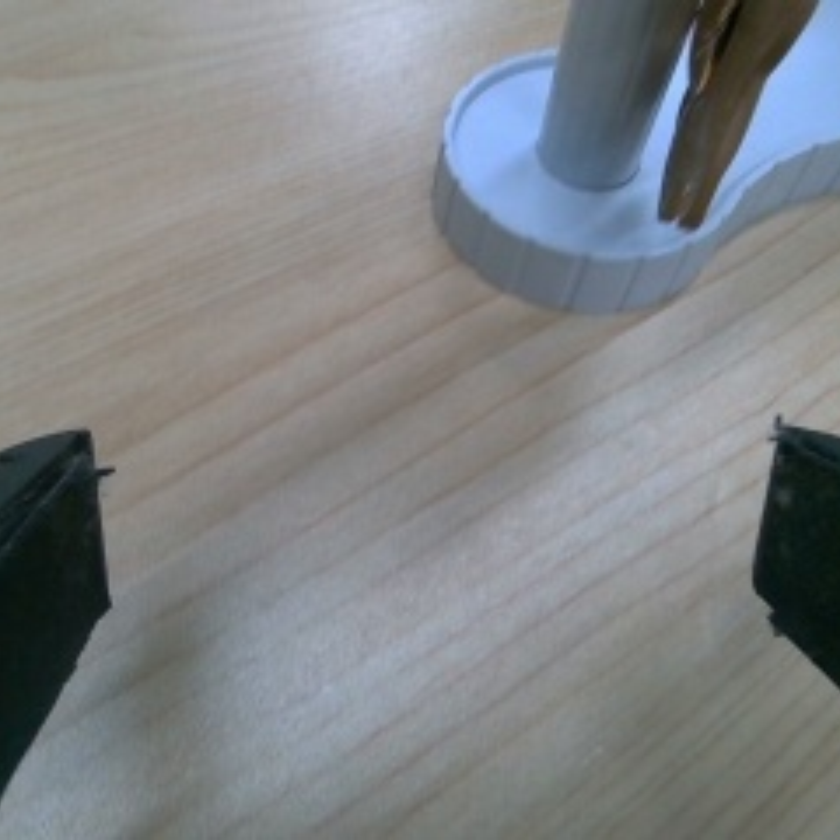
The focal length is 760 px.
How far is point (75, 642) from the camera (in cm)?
8.5
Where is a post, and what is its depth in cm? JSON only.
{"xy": [638, 47], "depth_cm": 12.0}
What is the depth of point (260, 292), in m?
0.148
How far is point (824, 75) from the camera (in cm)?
16.0
